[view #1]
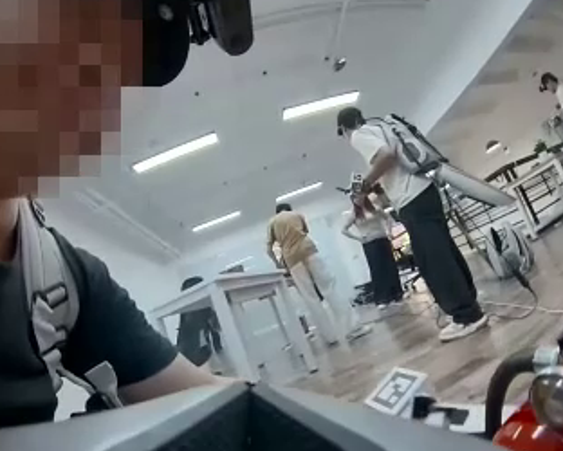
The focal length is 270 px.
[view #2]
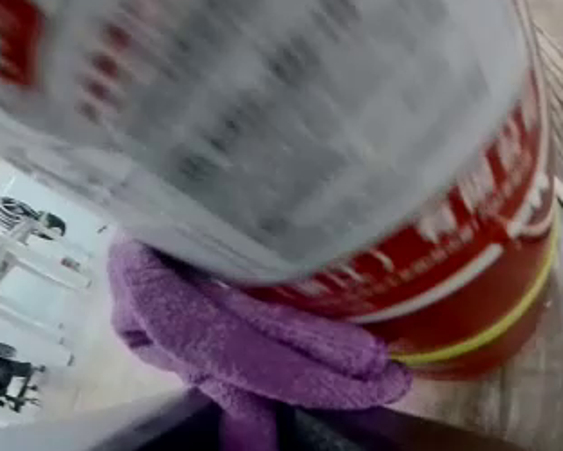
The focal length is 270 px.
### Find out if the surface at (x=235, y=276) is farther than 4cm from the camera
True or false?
true

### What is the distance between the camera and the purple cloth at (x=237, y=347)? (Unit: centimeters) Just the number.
8

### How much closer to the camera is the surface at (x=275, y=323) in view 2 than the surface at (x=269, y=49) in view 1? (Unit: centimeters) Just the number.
324

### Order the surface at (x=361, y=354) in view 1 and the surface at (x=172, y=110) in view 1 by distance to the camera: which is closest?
surface at (x=361, y=354) in view 1

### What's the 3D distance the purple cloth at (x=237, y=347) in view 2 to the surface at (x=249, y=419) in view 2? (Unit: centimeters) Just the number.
3

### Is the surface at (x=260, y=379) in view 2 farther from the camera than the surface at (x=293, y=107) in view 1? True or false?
false

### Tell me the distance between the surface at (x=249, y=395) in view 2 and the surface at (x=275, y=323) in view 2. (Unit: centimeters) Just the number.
3

